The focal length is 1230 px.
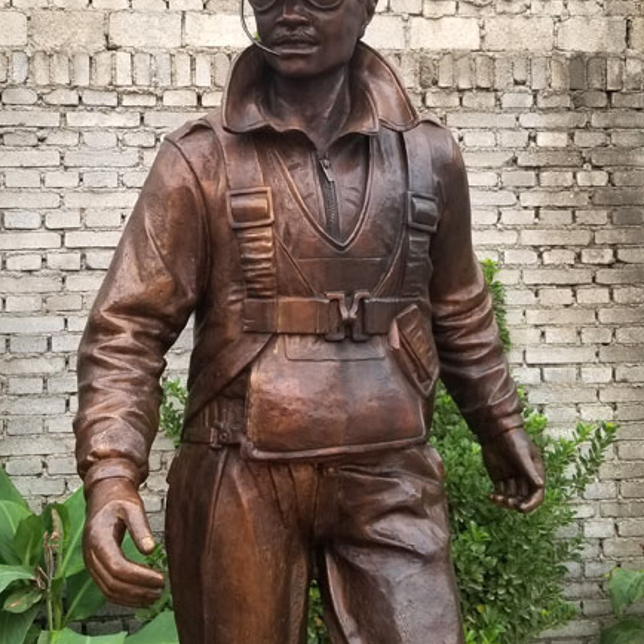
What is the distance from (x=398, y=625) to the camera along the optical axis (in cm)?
237

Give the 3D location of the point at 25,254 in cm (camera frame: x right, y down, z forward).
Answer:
(-129, -30, 536)

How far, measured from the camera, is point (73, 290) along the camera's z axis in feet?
17.7

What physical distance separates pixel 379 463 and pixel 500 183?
3.42 m

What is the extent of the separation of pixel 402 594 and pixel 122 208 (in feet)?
11.0

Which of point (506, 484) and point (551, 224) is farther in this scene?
point (551, 224)

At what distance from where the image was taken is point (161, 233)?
245 cm

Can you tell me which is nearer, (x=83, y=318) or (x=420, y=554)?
(x=420, y=554)

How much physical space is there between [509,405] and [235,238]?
2.44ft

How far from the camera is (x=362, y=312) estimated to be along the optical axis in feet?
8.03

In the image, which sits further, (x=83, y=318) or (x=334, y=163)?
(x=83, y=318)

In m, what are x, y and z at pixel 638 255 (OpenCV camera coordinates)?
(1.49, -0.31, 5.74)

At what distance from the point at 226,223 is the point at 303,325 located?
0.26 metres

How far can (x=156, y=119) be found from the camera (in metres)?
5.43

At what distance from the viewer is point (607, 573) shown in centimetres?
570

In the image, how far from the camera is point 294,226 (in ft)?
8.01

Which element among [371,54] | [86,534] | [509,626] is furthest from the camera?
[509,626]

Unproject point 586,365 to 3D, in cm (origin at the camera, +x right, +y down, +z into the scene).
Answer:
(123, 20, 572)

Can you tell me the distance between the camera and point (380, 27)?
561 cm

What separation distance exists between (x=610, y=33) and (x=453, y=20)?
755 mm

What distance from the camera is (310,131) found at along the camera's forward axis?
2534mm

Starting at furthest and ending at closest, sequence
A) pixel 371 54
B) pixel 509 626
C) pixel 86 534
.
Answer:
pixel 509 626 > pixel 371 54 > pixel 86 534

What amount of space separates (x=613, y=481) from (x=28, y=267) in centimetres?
284
